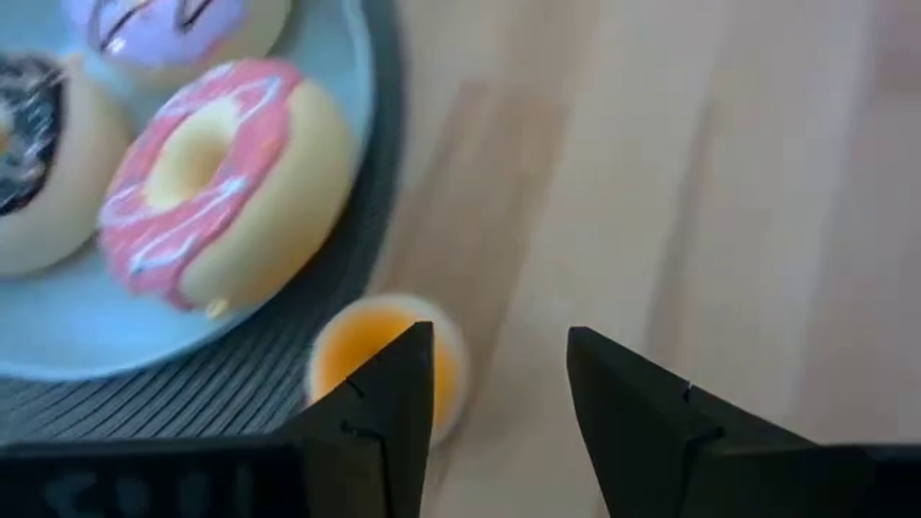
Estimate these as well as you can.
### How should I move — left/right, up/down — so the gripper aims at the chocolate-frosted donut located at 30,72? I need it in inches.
6.7 inches left, 2.5 inches up

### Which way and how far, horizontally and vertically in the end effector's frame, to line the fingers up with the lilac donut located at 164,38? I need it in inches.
4.6 inches left, 3.0 inches up

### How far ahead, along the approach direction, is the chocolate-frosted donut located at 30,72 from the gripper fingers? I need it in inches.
3.5 inches

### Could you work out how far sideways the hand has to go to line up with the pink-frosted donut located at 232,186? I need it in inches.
3.1 inches left

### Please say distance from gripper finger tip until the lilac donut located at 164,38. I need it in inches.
6.4 inches

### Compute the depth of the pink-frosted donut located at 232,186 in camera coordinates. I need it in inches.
5.4 inches

